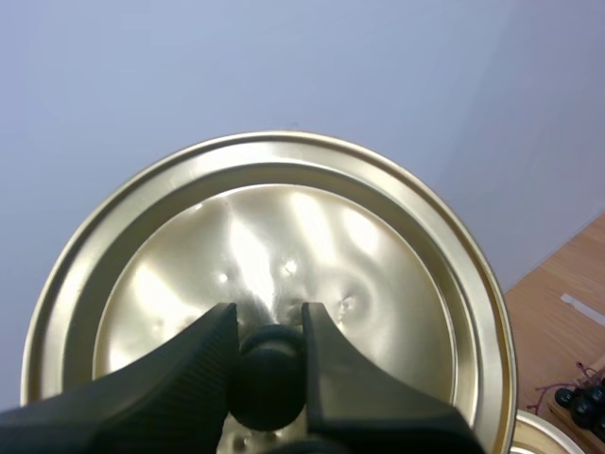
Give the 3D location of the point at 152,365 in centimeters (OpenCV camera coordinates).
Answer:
(-3.2, 2.9, 7.5)

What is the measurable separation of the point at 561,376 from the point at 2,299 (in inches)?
23.00

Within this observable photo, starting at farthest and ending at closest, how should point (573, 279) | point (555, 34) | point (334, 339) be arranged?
point (573, 279) → point (555, 34) → point (334, 339)

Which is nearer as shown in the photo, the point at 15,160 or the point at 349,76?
the point at 15,160

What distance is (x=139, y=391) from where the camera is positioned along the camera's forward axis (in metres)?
0.064

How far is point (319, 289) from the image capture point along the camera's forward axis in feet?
0.447

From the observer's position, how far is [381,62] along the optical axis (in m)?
0.318

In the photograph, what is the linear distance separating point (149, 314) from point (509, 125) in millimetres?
416

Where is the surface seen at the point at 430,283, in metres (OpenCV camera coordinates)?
(0.045, 0.021, 0.135)

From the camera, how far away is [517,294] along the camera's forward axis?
54.1cm

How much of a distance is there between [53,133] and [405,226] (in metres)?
0.246

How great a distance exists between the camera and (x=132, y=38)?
0.796ft

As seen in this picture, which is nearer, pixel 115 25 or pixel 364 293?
pixel 364 293

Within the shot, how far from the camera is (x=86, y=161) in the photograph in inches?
10.34

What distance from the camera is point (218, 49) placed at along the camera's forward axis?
0.265 metres

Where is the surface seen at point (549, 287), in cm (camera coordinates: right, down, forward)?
(34.6, 8.8, 52.4)

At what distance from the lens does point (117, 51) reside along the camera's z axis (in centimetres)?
24.2

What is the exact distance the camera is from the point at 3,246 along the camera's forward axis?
266 millimetres

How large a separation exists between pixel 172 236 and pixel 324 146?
0.067 metres

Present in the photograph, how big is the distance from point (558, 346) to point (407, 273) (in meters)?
0.459

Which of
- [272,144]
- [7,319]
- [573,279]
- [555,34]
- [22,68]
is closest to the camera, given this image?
[272,144]
